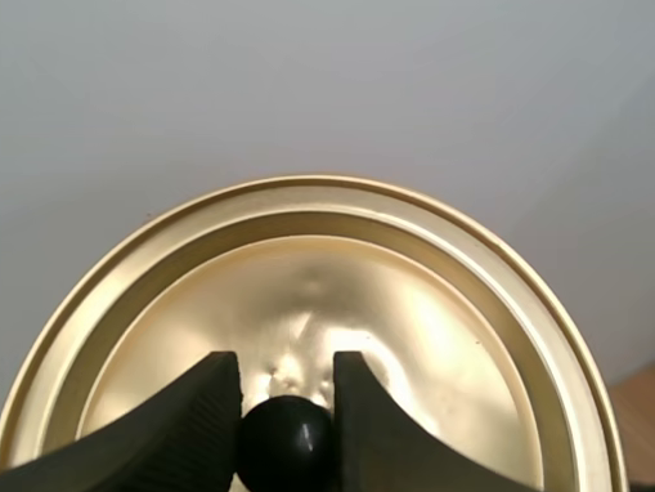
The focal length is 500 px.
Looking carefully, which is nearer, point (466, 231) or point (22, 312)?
point (466, 231)

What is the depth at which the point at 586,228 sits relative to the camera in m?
0.437

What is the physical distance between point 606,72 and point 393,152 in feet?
0.580

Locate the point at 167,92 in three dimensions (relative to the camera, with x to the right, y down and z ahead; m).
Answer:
(-0.084, -0.081, 0.264)

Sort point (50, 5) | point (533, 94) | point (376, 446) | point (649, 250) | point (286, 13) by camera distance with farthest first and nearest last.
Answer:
1. point (649, 250)
2. point (533, 94)
3. point (286, 13)
4. point (50, 5)
5. point (376, 446)

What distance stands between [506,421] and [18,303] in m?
0.272

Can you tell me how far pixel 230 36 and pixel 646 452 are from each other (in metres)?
0.605

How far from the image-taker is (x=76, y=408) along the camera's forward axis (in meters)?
0.150

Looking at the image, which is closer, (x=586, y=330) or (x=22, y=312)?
(x=22, y=312)

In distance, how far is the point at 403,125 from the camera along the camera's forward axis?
0.322 metres

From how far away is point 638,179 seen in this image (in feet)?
1.414

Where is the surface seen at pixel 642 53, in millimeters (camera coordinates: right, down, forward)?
(234, -143, 363)

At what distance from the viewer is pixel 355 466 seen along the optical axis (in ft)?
0.214

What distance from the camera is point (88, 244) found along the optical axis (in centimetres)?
29.0

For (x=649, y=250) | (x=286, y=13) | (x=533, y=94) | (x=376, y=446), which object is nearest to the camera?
(x=376, y=446)

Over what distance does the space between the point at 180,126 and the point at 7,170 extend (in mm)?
89

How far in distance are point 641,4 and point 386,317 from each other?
334 millimetres

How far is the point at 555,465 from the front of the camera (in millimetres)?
134

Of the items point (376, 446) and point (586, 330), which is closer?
point (376, 446)

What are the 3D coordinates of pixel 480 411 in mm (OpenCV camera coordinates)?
(45, 49, 145)

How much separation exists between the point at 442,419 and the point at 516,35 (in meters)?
0.268

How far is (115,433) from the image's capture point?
0.081 metres

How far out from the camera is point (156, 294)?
0.532ft
